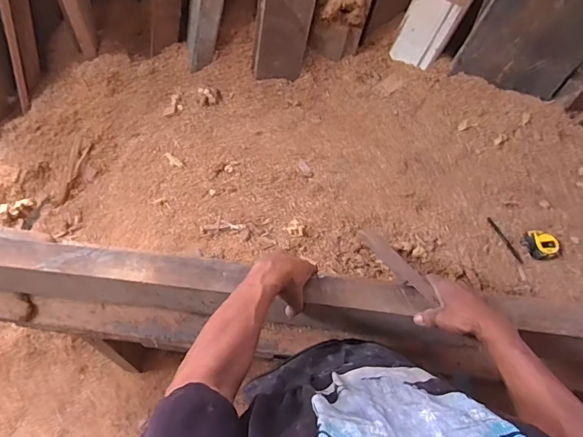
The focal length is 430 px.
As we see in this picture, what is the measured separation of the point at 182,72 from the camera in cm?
129.9

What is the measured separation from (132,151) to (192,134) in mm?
209

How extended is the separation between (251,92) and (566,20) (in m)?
0.796

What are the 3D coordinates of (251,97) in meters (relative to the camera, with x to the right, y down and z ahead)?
(-0.117, -0.353, 1.254)

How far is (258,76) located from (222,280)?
29.04 inches

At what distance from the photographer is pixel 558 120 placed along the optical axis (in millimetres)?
1181

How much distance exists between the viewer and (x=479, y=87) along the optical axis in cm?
116.6

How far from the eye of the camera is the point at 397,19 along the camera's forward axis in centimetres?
116.9

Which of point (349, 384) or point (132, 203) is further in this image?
point (132, 203)

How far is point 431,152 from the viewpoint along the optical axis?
116.8 cm

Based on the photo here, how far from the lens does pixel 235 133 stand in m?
1.255

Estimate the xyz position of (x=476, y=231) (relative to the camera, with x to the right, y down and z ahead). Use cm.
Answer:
(47.0, 3.5, 109.9)

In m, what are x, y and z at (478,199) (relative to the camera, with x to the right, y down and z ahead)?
(0.486, -0.049, 1.129)

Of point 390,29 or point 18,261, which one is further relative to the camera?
point 390,29

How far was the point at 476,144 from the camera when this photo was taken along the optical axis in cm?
116.3

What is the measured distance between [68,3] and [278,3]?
54.5 centimetres

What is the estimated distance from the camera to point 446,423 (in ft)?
1.144

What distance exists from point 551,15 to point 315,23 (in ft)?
1.828

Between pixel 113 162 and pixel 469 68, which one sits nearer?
pixel 469 68

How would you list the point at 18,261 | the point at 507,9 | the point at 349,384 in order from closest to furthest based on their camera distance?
the point at 349,384, the point at 18,261, the point at 507,9

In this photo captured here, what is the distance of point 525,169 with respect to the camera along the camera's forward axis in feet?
3.777

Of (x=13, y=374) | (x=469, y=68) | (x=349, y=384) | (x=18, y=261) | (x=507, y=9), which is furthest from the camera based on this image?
(x=13, y=374)

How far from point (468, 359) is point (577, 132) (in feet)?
2.495
